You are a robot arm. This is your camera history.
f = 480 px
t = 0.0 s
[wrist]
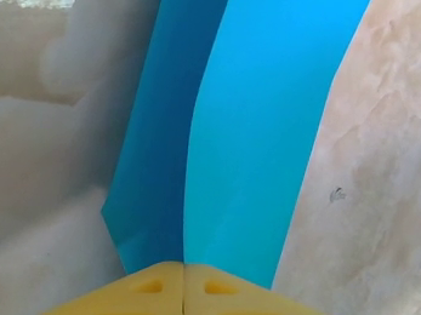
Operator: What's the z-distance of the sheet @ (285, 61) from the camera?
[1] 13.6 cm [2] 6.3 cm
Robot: 1
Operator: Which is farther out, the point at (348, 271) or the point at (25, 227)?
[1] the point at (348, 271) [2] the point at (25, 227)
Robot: 1
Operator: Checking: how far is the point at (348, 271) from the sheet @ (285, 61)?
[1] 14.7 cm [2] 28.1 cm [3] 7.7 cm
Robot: 1
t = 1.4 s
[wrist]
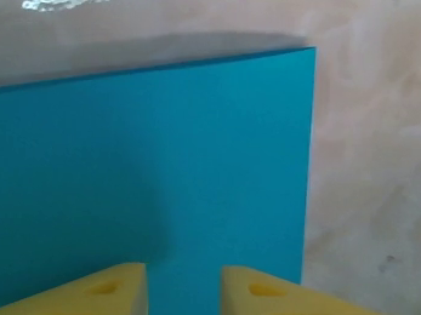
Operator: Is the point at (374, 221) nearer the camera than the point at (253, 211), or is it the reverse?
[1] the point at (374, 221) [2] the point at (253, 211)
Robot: 2
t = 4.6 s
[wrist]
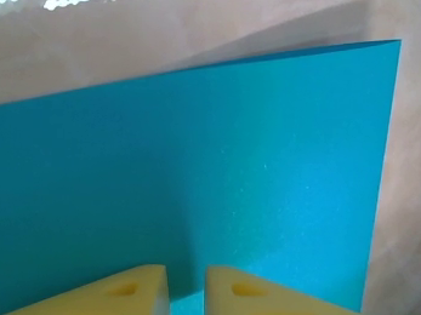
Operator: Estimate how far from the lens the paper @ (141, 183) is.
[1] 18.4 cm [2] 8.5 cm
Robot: 2
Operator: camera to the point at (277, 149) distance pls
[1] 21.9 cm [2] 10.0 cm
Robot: 2
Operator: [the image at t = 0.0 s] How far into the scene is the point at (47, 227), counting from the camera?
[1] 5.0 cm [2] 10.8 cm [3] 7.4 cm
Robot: 2
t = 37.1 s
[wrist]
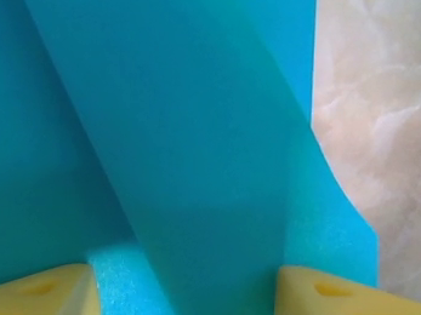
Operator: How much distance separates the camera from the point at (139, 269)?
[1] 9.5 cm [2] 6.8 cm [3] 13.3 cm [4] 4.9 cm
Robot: 1
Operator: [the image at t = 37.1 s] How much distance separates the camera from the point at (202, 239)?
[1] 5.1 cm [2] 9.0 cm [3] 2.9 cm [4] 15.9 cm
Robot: 2
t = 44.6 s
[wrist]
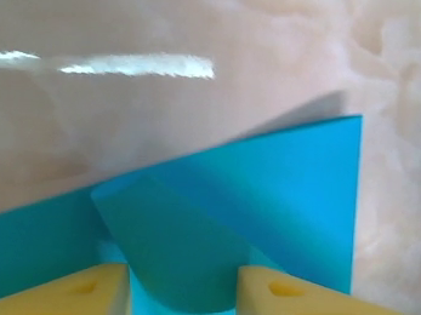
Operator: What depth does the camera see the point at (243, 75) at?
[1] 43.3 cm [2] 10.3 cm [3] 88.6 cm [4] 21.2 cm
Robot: 2
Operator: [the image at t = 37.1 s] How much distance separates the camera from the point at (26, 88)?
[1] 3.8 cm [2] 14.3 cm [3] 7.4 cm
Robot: 3
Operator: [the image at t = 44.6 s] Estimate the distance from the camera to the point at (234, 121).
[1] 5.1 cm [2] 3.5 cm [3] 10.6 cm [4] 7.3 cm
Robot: 3
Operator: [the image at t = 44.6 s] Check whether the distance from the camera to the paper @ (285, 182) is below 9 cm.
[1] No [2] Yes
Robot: 1
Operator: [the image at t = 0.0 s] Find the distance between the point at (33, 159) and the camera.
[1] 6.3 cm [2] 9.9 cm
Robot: 2
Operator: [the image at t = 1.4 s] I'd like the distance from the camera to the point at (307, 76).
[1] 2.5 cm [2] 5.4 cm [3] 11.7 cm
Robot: 3
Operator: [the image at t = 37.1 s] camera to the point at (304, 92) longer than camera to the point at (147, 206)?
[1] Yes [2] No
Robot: 1
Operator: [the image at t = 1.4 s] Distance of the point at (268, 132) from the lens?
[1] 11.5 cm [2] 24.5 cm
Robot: 1
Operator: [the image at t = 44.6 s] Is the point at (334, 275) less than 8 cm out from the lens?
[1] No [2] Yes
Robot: 1
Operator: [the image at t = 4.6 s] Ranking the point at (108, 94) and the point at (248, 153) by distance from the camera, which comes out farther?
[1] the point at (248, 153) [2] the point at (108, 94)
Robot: 1
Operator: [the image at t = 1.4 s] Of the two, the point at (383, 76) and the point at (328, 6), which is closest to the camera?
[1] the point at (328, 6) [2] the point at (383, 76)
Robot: 1
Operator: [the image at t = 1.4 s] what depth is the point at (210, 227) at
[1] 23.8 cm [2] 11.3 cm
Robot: 2
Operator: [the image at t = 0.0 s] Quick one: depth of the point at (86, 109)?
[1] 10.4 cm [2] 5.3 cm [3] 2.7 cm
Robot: 1
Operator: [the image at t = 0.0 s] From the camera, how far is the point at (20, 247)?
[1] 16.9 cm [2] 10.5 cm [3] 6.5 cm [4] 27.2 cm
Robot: 2
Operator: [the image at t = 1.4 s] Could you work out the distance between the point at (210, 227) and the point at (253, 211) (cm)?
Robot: 1.3 cm.
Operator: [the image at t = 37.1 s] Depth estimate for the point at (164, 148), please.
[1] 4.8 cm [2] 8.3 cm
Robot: 2
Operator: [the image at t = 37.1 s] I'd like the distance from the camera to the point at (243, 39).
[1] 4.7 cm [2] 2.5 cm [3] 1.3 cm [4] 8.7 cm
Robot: 4
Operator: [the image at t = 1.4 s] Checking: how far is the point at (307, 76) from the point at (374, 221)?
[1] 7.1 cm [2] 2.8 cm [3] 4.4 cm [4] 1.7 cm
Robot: 1
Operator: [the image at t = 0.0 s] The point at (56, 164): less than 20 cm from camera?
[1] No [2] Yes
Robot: 2
